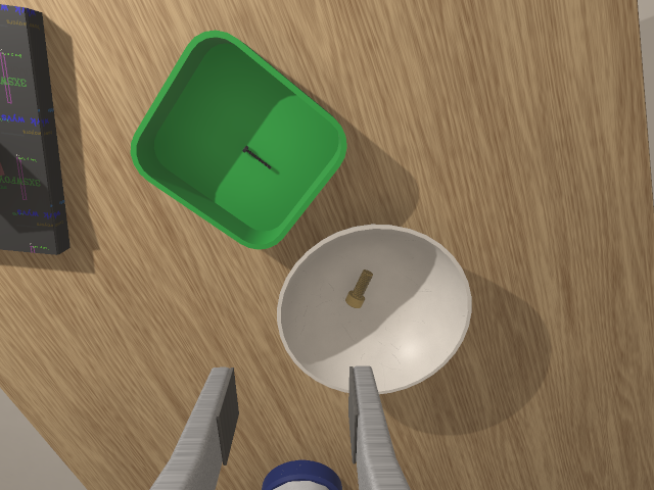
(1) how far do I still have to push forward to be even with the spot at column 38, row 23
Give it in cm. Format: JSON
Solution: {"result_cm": 21.7}
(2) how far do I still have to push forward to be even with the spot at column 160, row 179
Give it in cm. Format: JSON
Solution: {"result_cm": 19.2}
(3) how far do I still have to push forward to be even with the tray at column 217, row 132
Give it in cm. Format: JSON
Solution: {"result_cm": 21.8}
